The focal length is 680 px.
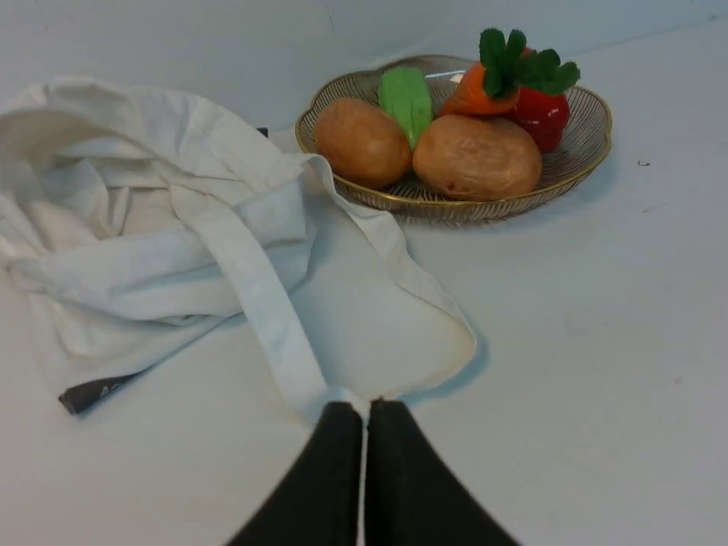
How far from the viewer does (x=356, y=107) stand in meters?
0.51

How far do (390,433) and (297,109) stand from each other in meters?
0.55

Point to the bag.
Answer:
[166,212]

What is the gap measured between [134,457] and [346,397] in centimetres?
11.3

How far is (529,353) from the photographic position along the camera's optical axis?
15.91 inches

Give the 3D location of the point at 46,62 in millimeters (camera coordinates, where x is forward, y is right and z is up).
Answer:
(498, -231, 153)

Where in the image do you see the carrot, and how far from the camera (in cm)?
[472, 90], 47.8 cm

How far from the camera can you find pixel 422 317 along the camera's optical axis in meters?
0.43

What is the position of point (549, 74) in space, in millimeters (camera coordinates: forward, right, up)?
(423, 113, 121)

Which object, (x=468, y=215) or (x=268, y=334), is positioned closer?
(x=268, y=334)

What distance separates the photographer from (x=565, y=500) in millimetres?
330

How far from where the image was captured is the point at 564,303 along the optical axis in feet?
1.44

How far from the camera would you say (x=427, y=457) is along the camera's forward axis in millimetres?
94

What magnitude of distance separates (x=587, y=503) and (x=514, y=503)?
0.03 metres

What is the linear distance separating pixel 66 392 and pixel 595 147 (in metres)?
0.41

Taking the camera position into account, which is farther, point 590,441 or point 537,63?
point 537,63

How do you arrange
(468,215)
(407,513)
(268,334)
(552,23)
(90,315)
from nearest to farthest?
(407,513)
(268,334)
(90,315)
(468,215)
(552,23)

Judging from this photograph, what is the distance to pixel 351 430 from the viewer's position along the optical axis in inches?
3.98

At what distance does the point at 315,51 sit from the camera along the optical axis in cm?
59.7
